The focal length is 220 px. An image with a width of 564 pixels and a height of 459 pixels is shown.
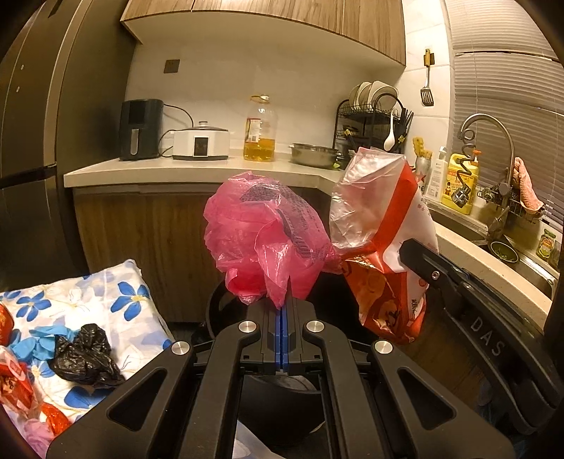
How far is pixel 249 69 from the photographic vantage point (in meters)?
0.996

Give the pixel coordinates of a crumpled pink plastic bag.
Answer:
(261, 233)

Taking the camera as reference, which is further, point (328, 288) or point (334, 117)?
point (334, 117)

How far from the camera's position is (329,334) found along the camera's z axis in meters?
0.076

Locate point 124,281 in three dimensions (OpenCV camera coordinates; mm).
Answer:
(-298, 96, 332)

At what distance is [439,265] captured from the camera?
102 mm

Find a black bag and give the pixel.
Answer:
(84, 356)

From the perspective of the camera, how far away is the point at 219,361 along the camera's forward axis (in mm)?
62

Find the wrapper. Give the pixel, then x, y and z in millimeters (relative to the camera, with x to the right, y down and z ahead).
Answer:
(384, 247), at (74, 12, 143)

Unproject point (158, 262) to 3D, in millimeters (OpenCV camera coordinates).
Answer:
(-469, 119, 740)

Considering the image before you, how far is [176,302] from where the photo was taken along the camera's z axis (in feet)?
2.728

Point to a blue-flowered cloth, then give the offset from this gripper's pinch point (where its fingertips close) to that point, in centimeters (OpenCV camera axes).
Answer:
[105, 300], offset (-30.8, 8.7, 14.8)

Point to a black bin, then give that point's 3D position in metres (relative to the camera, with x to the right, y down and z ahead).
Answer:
(282,388), at (0.001, 0.128, 0.144)

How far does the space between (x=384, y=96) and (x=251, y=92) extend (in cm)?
73.4

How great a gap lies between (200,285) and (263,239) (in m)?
0.821

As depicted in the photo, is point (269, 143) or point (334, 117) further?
point (334, 117)

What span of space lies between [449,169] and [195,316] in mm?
1278

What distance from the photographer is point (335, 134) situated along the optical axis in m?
1.276

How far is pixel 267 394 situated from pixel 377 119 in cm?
121.7

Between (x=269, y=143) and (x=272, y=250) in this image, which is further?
(x=269, y=143)

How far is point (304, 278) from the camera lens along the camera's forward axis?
4.59 inches

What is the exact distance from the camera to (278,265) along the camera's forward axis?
0.099 meters
